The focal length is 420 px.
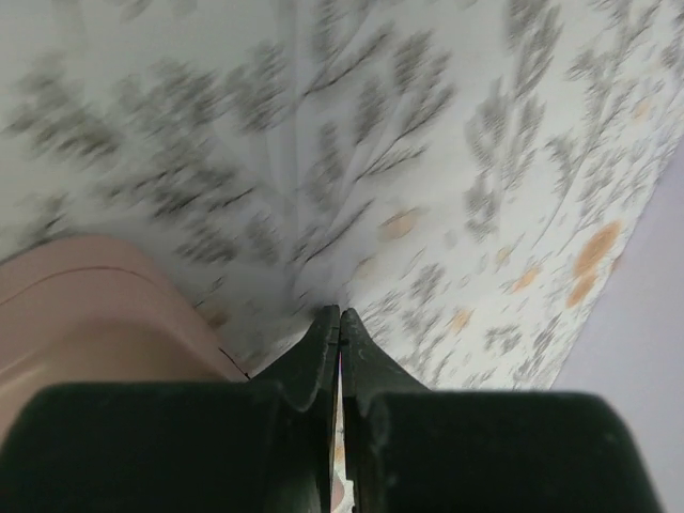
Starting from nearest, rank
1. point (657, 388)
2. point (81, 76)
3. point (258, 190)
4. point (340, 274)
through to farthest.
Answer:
point (81, 76) → point (258, 190) → point (340, 274) → point (657, 388)

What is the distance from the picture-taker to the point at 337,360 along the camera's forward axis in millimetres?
103

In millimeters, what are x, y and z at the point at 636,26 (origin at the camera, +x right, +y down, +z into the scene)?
(108, -87, 152)

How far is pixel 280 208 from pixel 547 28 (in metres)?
0.101

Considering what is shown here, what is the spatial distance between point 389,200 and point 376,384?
7.1 cm

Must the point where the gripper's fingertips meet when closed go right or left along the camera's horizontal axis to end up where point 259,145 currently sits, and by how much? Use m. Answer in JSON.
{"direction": "left", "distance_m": 0.019}

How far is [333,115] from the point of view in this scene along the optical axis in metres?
0.107

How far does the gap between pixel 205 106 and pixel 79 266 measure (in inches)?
1.67

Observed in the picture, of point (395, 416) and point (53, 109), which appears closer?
point (395, 416)

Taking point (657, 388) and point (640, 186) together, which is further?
point (657, 388)

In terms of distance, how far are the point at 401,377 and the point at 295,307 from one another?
2.45 inches

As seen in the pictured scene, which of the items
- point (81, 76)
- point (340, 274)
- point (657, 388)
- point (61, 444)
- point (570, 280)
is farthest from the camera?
point (657, 388)

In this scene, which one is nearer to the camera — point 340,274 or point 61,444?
point 61,444

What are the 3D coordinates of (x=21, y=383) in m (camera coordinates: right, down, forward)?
(-0.059, 0.022, 0.075)

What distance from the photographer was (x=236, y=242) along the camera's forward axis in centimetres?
11.3

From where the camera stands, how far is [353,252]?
0.460ft

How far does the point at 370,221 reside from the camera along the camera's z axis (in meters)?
0.136

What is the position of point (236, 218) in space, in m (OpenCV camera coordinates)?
(-0.028, -0.011, 0.109)

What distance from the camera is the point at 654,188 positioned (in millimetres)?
251

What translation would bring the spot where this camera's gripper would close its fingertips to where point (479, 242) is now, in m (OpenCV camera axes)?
(0.060, -0.027, 0.030)

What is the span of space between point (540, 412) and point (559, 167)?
174 millimetres

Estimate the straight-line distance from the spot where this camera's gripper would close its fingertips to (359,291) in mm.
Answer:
12

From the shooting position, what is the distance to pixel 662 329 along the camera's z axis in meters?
0.283

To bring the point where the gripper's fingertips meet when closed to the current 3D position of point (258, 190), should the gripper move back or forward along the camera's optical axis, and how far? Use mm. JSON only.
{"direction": "back", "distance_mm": 41}

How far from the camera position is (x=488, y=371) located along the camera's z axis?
277 millimetres

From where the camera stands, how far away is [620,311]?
0.306 meters

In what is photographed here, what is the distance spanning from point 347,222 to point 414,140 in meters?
0.032
